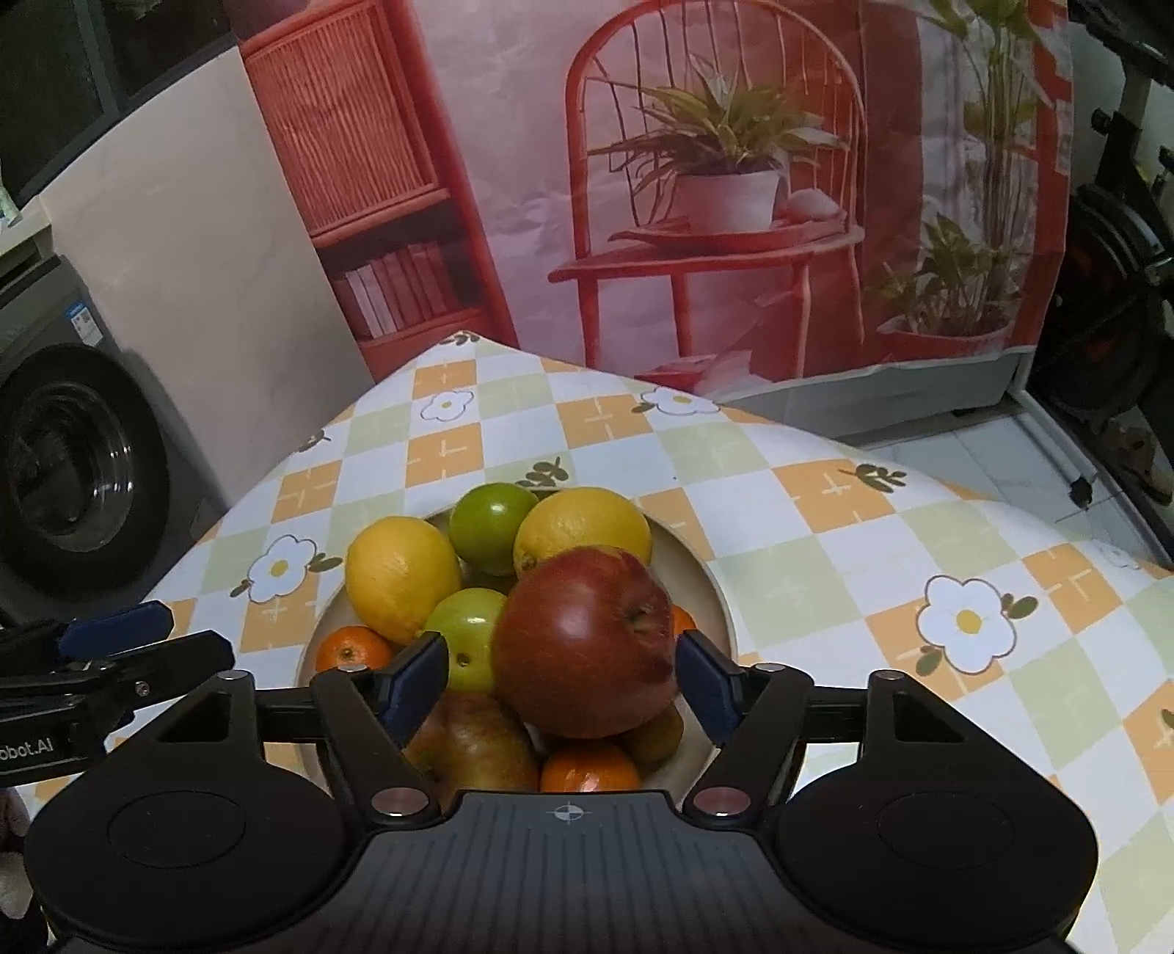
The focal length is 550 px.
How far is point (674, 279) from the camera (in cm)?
68.3
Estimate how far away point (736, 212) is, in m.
0.61
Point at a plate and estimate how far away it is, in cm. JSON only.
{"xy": [679, 571], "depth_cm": 23.8}
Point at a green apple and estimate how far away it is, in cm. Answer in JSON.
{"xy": [462, 617], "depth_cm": 20.6}
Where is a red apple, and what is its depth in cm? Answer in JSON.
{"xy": [585, 643], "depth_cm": 12.9}
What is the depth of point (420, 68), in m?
0.45
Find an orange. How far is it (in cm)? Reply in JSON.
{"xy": [577, 766], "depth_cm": 16.8}
